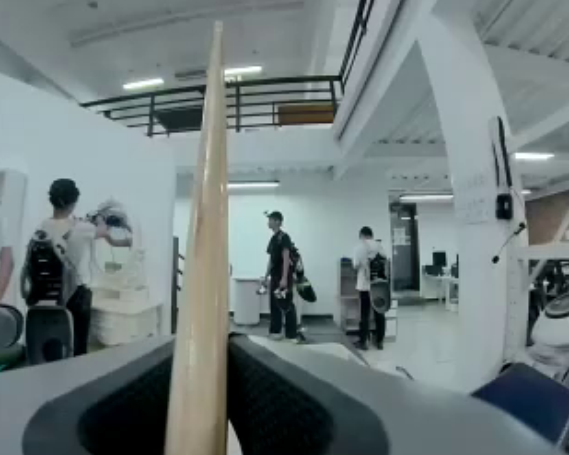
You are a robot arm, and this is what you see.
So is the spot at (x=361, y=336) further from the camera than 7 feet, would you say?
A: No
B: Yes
B: Yes
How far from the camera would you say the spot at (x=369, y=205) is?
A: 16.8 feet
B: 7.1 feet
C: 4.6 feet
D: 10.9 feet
A: 16.8 feet
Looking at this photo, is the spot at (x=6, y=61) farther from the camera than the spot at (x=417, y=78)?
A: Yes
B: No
A: Yes
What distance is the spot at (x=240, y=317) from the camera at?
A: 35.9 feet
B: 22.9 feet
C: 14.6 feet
C: 14.6 feet
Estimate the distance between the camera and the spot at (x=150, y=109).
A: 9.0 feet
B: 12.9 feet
B: 12.9 feet
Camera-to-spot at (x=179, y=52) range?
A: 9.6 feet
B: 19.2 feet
B: 19.2 feet
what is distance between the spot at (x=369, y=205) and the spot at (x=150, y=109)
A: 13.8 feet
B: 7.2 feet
A: 13.8 feet
